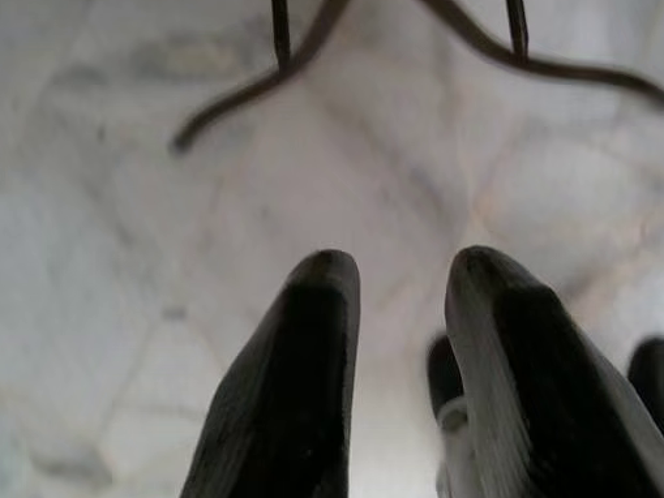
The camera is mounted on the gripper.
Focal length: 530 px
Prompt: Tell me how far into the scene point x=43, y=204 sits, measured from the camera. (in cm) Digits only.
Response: 79.7

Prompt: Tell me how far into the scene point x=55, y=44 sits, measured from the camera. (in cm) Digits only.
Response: 86.0

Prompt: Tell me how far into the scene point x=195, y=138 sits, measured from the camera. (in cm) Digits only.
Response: 74.0

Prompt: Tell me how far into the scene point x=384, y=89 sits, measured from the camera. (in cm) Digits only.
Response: 68.2

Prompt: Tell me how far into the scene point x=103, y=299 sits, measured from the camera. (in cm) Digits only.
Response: 73.1

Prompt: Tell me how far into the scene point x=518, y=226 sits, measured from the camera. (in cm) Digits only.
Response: 63.4

